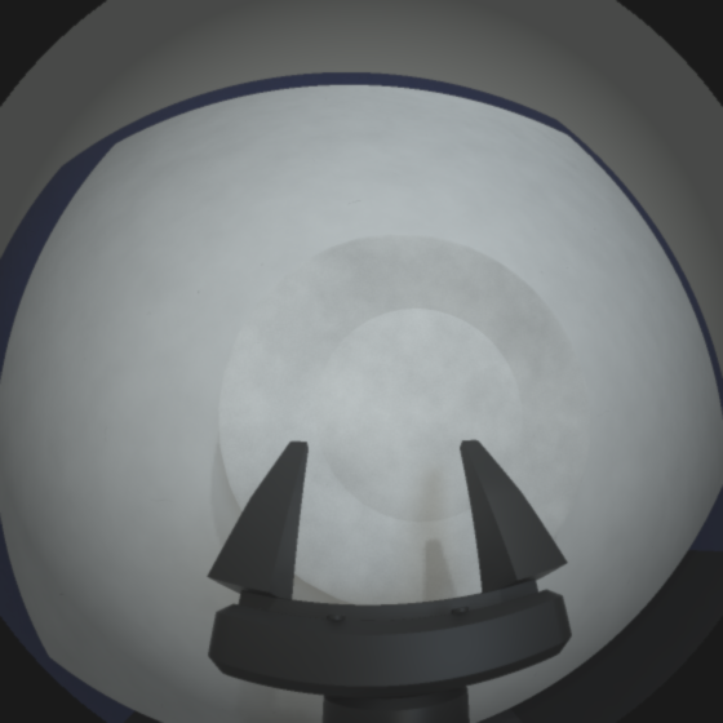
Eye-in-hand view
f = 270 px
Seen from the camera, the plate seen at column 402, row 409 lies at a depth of 15.5 cm.
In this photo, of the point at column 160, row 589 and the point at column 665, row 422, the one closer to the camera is the point at column 160, row 589.
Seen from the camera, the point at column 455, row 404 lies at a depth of 15.8 cm.
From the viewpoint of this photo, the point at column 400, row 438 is 15.0 cm away.
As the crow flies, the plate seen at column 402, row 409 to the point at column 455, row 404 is 3.3 cm.
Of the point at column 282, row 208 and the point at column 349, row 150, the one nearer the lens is the point at column 282, row 208.
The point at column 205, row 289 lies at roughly 17.7 cm from the camera.
